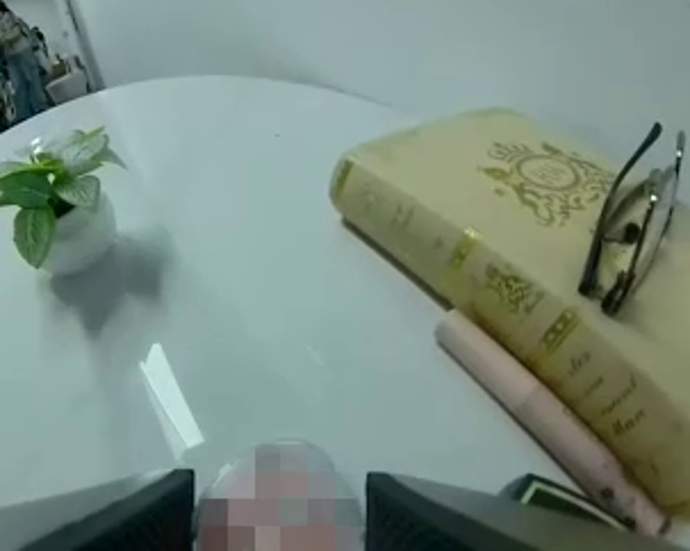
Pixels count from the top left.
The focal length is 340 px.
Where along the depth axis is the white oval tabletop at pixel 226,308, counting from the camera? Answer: 160mm
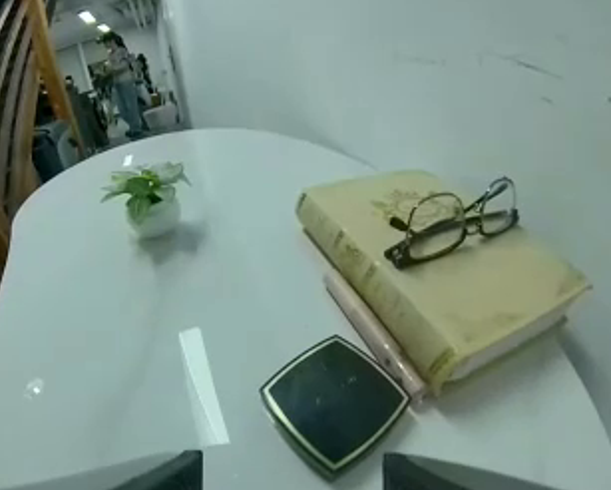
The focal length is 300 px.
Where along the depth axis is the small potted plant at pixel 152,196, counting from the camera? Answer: 285mm
